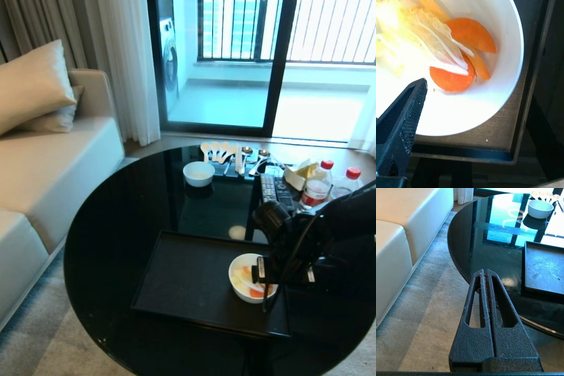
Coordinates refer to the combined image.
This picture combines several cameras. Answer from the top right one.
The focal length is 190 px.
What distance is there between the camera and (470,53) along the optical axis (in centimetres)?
15.2

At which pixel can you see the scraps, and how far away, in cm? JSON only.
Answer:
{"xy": [461, 44], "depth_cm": 15.0}

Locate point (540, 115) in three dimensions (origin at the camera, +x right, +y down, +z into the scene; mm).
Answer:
(67, 21, 180)

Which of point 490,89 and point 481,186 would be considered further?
point 481,186

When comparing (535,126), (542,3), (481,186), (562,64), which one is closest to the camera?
(542,3)

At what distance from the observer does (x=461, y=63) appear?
15.4 centimetres

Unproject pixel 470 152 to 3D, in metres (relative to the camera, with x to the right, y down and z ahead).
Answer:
(0.000, 0.060, 0.198)

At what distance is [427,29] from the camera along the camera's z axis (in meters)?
0.15

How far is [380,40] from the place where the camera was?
15.1 cm

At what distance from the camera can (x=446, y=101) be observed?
165 millimetres

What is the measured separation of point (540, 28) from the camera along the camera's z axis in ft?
0.47

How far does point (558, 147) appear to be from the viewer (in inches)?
7.66

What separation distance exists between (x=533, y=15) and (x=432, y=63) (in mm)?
86

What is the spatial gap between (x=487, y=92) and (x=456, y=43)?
0.04 m

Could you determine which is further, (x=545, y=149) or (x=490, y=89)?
(x=545, y=149)

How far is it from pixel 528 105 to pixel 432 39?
0.319ft

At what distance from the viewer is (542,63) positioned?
16.0 cm

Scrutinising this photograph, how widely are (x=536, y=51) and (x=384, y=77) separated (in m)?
0.12
